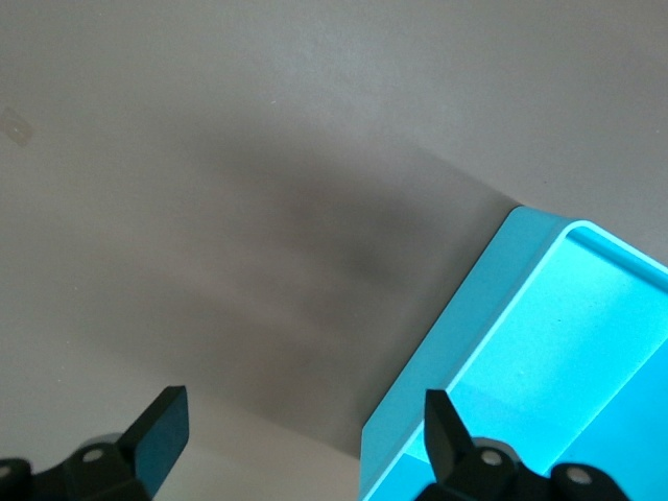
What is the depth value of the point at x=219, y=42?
Looks like 12.9 inches.
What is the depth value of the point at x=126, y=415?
Looks like 17.4 inches.
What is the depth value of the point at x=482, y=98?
Looks like 13.5 inches.
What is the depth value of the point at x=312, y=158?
Looks like 14.1 inches.
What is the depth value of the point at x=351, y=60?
Looks like 13.1 inches.
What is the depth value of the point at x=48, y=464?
Looks like 18.2 inches.
